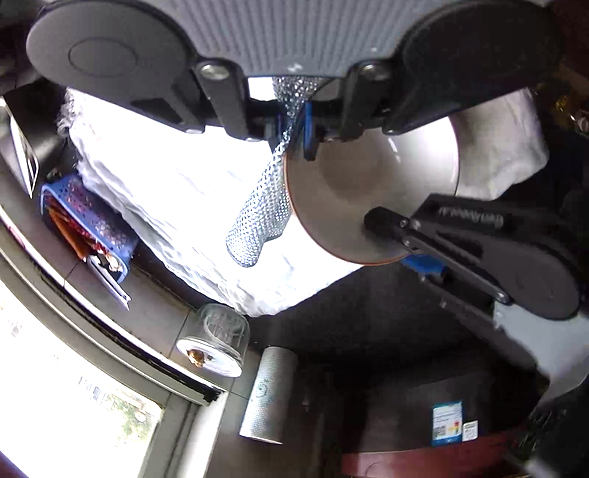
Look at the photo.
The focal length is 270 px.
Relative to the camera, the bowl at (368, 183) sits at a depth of 161 mm.
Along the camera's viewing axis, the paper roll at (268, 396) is 380 mm out.
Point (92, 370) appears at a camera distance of 328 mm.
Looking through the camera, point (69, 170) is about 282 mm away.
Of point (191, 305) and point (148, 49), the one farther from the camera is point (191, 305).
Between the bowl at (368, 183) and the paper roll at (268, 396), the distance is 392 mm.
